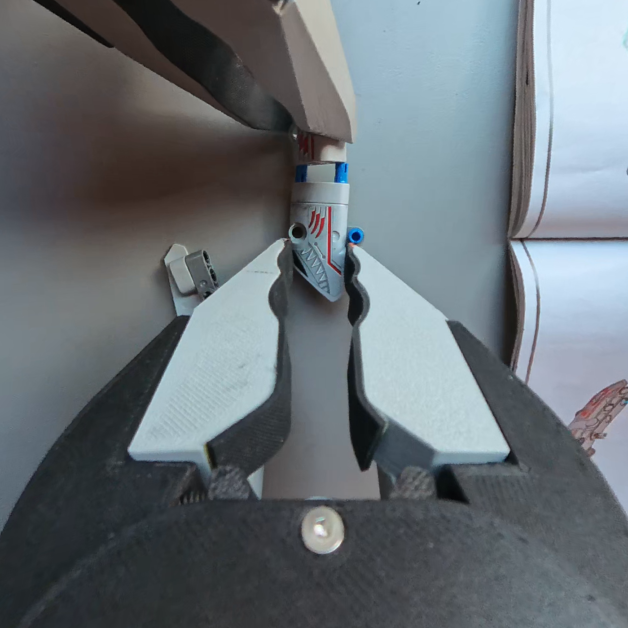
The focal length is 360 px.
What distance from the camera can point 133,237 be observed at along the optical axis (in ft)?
0.509

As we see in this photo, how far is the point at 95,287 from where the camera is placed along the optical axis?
161 millimetres

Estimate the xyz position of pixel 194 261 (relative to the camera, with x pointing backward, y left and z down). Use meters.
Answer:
(-0.151, 0.050, -0.024)

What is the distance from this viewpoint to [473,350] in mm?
86

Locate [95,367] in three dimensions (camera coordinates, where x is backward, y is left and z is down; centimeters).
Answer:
(-16.9, 9.9, 2.2)

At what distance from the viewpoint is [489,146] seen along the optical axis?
0.143m

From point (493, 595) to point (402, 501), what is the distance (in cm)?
1.4

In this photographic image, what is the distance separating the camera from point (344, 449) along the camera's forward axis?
0.175m

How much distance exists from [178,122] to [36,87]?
2.36 inches

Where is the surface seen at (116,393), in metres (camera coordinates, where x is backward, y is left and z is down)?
(-0.076, 0.040, 0.015)

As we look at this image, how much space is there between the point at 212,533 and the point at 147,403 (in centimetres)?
3.2

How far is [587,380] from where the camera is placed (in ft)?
0.504

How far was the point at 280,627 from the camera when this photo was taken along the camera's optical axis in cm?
4.5

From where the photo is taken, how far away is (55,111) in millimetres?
144

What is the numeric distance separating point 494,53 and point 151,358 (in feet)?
0.547

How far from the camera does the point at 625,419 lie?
6.36 inches

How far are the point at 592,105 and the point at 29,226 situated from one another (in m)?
0.232
